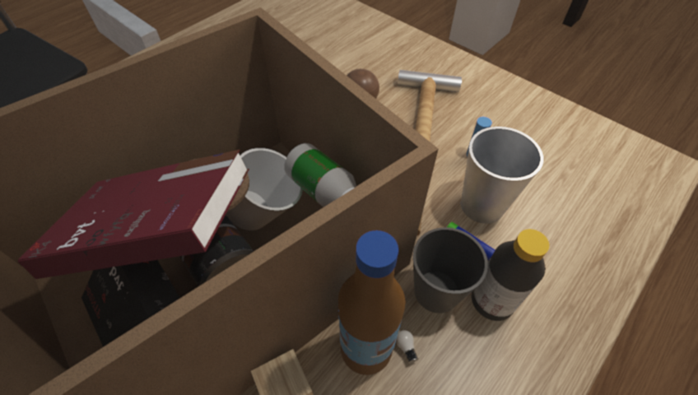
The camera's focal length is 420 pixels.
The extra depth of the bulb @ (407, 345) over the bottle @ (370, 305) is thirteen centimetres.
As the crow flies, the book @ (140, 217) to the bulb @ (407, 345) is thirty-one centimetres.
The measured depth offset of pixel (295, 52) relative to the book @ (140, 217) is twelve centimetres.
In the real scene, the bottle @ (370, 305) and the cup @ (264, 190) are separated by twenty-seven centimetres, point to point.
